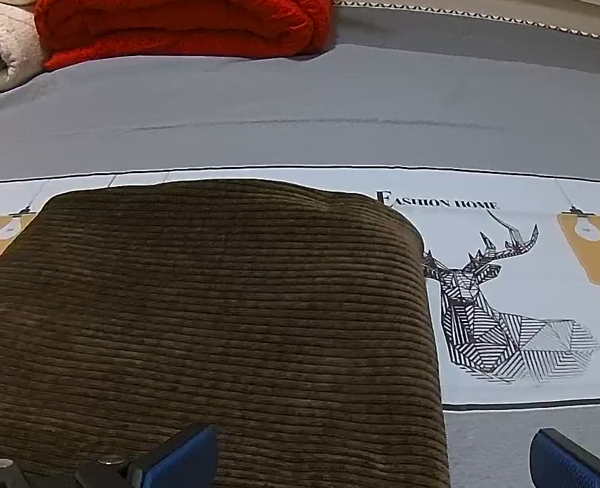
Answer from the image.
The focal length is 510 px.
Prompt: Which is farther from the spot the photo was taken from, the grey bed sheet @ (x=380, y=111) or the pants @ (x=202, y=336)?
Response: the grey bed sheet

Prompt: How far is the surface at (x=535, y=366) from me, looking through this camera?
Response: 32.2 centimetres

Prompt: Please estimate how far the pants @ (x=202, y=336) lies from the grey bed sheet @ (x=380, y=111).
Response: 48.2 centimetres

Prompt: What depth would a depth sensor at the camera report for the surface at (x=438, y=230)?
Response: 45.7 centimetres

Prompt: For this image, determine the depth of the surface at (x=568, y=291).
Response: 38.4 centimetres

